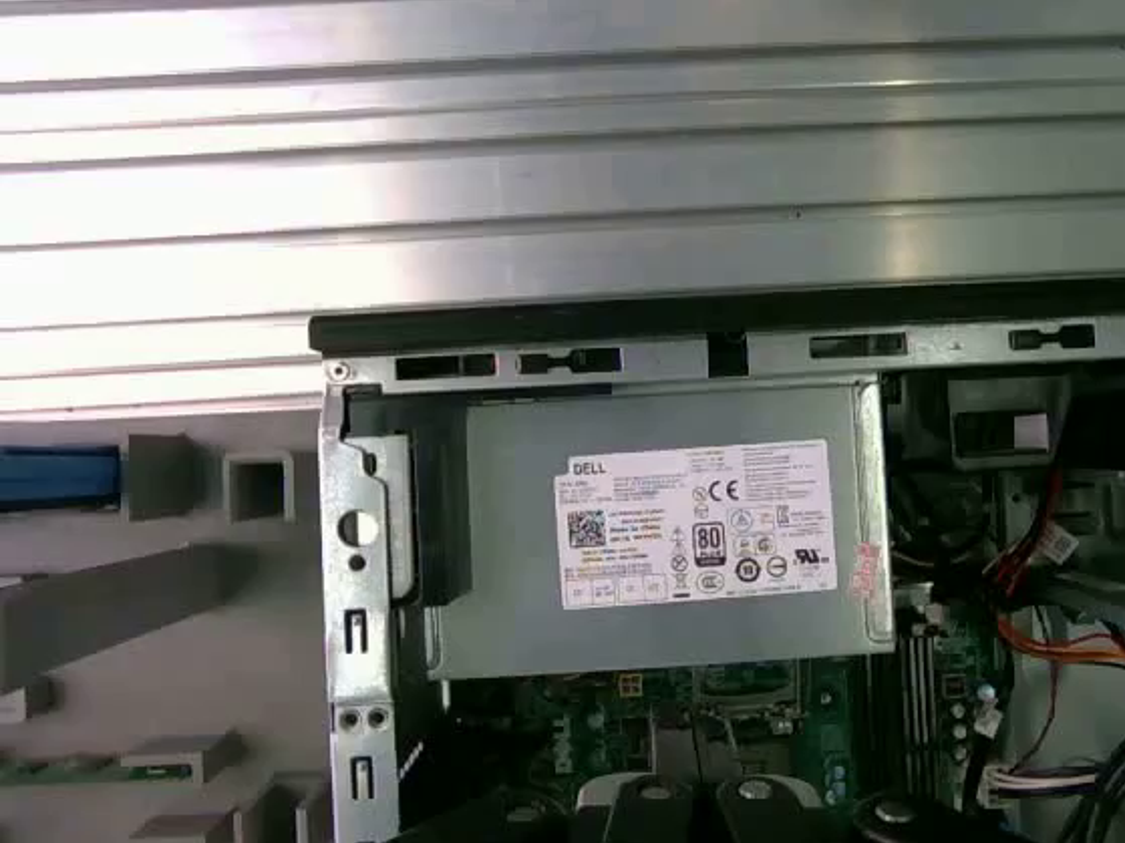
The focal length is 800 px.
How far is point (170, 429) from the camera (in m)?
0.37
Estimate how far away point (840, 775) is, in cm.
35.5
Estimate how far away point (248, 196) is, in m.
0.38
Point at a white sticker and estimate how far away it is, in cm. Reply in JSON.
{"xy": [713, 522], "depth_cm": 22.3}
